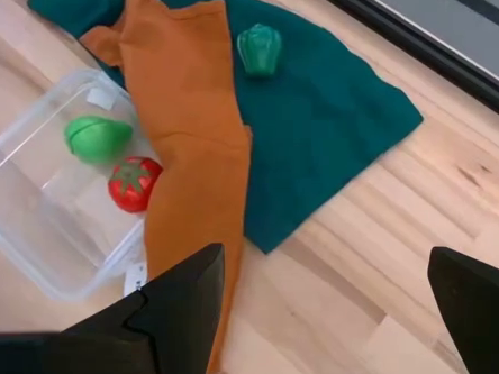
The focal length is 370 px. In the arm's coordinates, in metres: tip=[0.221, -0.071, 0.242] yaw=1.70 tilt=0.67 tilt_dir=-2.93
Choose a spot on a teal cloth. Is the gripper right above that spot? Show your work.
Teal cloth: pixel (327, 116)
Going straight down, the gripper lands at: (319, 300)
Gap right in the image ≈ 0.014 m
Gap up in the image ≈ 0.194 m
Image right, in the arm's axes = (cos(yaw), sin(yaw)) = (cos(1.70), sin(1.70)) = (-0.129, 0.992)
Image up, in the arm's axes = (-sin(yaw), cos(yaw)) = (-0.992, -0.129)
Move = gap right × image right + gap up × image up = 0.014 × (-0.129, 0.992) + 0.194 × (-0.992, -0.129) = (-0.194, -0.011) m
Goal = tip + move = (0.221, -0.071) + (-0.194, -0.011) = (0.027, -0.082) m
Length of the move = √((-0.194)² + (-0.011)²) = 0.194 m
Lined up (within 0.02 m)? 0.194 ≥ 0.02, so no
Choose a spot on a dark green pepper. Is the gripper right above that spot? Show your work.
Dark green pepper: pixel (260, 44)
Going straight down, the gripper lands at: (319, 300)
Gap right in the image ≈ -0.056 m
Gap up in the image ≈ 0.258 m
Image right, in the arm's axes = (cos(yaw), sin(yaw)) = (cos(1.70), sin(1.70)) = (-0.129, 0.992)
Image up, in the arm's axes = (-sin(yaw), cos(yaw)) = (-0.992, -0.129)
Move = gap right × image right + gap up × image up = -0.056 × (-0.129, 0.992) + 0.258 × (-0.992, -0.129) = (-0.249, -0.089) m
Goal = tip + move = (0.221, -0.071) + (-0.249, -0.089) = (-0.028, -0.160) m
Length of the move = √((-0.249)² + (-0.089)²) = 0.264 m
Lined up (within 0.02 m)? 0.264 ≥ 0.02, so no
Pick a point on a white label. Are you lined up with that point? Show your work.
White label: pixel (137, 271)
Going straight down, the gripper lands at: (319, 300)
Gap right in the image ≈ -0.177 m
Gap up in the image ≈ 0.027 m
Image right, in the arm's axes = (cos(yaw), sin(yaw)) = (cos(1.70), sin(1.70)) = (-0.129, 0.992)
Image up, in the arm's axes = (-sin(yaw), cos(yaw)) = (-0.992, -0.129)
Move = gap right × image right + gap up × image up = -0.177 × (-0.129, 0.992) + 0.027 × (-0.992, -0.129) = (-0.004, -0.179) m
Goal = tip + move = (0.221, -0.071) + (-0.004, -0.179) = (0.217, -0.250) m
Length of the move = √((-0.004)² + (-0.179)²) = 0.179 m
Lined up (within 0.02 m)? 0.179 ≥ 0.02, so no
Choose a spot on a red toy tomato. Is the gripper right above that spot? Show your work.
Red toy tomato: pixel (137, 173)
Going straight down, the gripper lands at: (319, 300)
Gap right in the image ≈ -0.164 m
Gap up in the image ≈ 0.111 m
Image right, in the arm's axes = (cos(yaw), sin(yaw)) = (cos(1.70), sin(1.70)) = (-0.129, 0.992)
Image up, in the arm's axes = (-sin(yaw), cos(yaw)) = (-0.992, -0.129)
Move = gap right × image right + gap up × image up = -0.164 × (-0.129, 0.992) + 0.111 × (-0.992, -0.129) = (-0.089, -0.177) m
Goal = tip + move = (0.221, -0.071) + (-0.089, -0.177) = (0.132, -0.248) m
Length of the move = √((-0.089)² + (-0.177)²) = 0.198 m
Lined up (within 0.02 m)? 0.198 ≥ 0.02, so no
